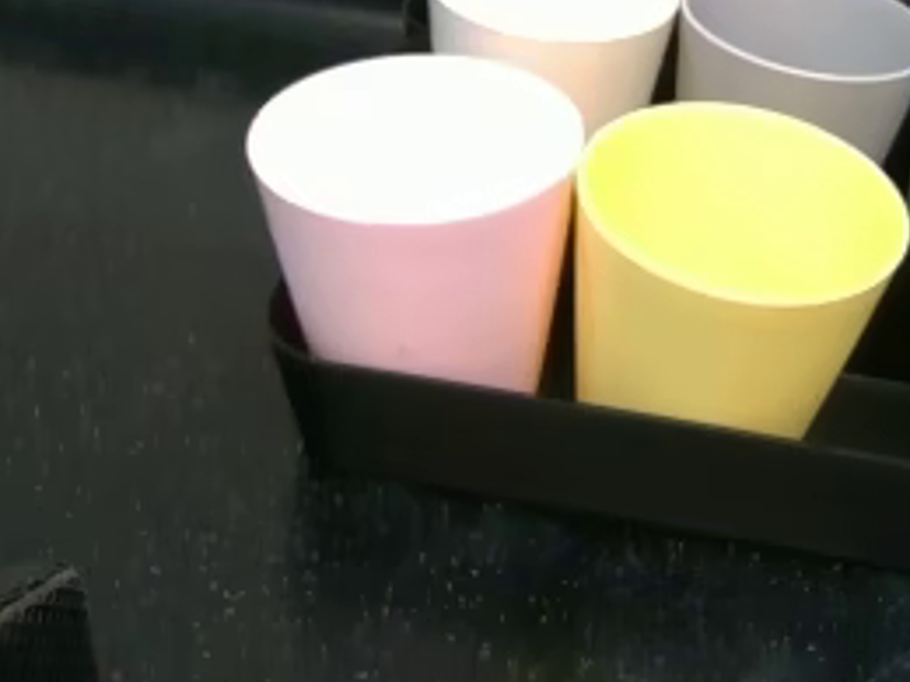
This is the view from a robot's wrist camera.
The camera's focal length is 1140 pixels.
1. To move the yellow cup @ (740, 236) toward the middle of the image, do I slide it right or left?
Left.
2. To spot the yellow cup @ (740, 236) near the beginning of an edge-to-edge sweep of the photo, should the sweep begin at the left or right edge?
Right.
